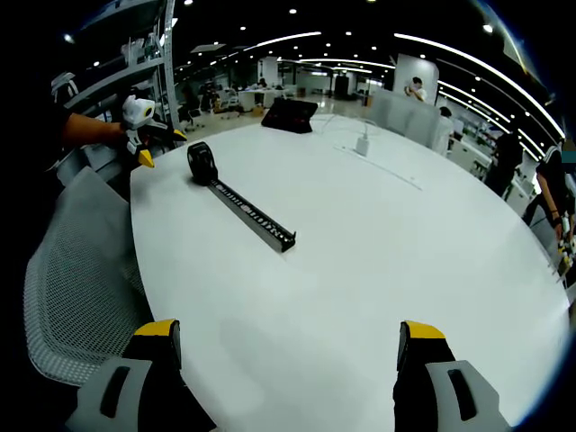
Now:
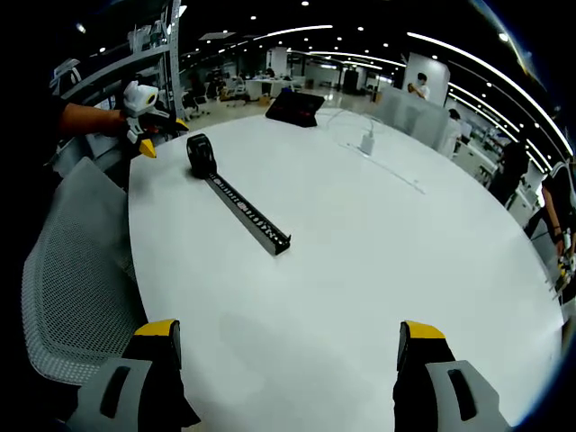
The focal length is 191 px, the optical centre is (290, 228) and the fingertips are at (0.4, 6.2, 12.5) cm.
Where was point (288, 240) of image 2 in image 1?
[293, 237]
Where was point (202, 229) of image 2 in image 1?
[207, 232]
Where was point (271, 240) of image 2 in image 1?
[277, 238]
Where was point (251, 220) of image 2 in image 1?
[256, 221]
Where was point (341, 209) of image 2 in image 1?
[342, 208]
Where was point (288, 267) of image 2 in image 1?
[294, 264]
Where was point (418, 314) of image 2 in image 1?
[421, 314]
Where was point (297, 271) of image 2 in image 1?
[302, 269]
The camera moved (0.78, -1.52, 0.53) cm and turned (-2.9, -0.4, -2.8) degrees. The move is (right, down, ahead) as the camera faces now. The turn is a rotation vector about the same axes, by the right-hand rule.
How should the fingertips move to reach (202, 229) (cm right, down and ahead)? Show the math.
In image 1: (207, 232)
Lens distortion: small
Without the rotation = (207, 232) rotated by (2.9, 0.4, 2.8) degrees = (209, 218)
Shift in y = 218 − 229 = -11 px
Pixels from centre = 218 − 228 = -10 px
Depth = (focal length × move down − pixels from centre × move ahead) / shift = (191 × (-1.52) − (-10) × 0.53) / (-11) = (-290.32 − (-5.3)) / (-11) = -285.02 / (-11) = 25.9 cm
Right of the camera ≈ -12.7 cm
Down from the camera ≈ 0.2 cm
From the fingertips = (right, down, depth) − fingertips = (-12.7, 0.2, 25.9) − (0.4, 6.2, 12.5) = (-13.1, -6.0, 13.4) cm
Would closing now pinch that exact spot? no
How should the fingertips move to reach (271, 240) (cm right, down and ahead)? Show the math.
In image 1: (277, 238)
Lens distortion: too large to triangulate
Depth ≈ 24.4 cm
Right of the camera = (x − centre x) × depth / focal length = (271 − 290) × 24.4 / 191 = -2.4 cm
Down from the camera = (y − centre y) × depth / focal length = (240 − 228) × 24.4 / 191 = 1.5 cm
From the fingertips = (right, down, depth) − fingertips = (-2.4, 1.5, 24.4) − (0.4, 6.2, 12.5) = (-2.8, -4.7, 11.9) cm
Would closing now pinch that exact spot? no
